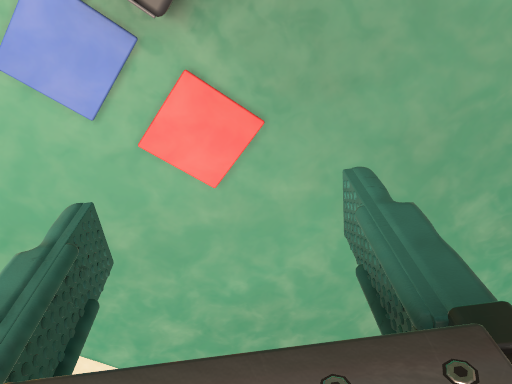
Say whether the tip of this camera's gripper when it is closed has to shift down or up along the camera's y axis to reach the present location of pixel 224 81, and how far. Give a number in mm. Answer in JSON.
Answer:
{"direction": "up", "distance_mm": 123}

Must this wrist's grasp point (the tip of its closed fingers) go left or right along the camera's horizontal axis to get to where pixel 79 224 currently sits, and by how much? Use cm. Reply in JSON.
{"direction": "left", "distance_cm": 4.6}

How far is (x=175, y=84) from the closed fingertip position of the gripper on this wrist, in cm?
28.8

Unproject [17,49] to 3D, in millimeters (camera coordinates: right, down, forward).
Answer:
(-221, -132, 375)

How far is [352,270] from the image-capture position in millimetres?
567

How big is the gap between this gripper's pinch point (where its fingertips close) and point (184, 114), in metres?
0.291

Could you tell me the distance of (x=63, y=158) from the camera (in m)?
0.441

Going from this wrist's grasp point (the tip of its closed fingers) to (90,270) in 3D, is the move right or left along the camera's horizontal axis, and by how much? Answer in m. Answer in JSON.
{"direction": "left", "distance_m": 0.043}

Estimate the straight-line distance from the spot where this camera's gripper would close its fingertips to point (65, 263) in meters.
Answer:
0.057

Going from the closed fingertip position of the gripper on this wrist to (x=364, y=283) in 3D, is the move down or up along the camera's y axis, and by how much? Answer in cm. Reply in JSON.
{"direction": "down", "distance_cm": 1.9}

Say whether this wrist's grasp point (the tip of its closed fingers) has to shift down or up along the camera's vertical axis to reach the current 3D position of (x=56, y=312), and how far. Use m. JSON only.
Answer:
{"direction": "down", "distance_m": 0.024}

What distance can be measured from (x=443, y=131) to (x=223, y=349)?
1.456 feet

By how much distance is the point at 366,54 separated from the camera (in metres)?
0.412

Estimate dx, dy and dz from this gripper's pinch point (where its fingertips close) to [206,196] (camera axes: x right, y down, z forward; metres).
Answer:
(-0.047, -0.004, 0.330)

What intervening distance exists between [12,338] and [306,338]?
1.949ft

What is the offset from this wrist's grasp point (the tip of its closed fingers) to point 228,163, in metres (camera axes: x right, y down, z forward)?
(-0.019, -0.042, 0.304)

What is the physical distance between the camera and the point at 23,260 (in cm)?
11.5

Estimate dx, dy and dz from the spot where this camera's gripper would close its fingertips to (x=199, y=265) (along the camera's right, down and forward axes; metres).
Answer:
(-0.063, 0.088, 0.384)

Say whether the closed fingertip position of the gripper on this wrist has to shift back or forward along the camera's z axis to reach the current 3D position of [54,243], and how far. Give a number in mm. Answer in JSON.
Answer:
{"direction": "back", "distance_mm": 31}

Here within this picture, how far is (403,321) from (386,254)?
0.054 ft
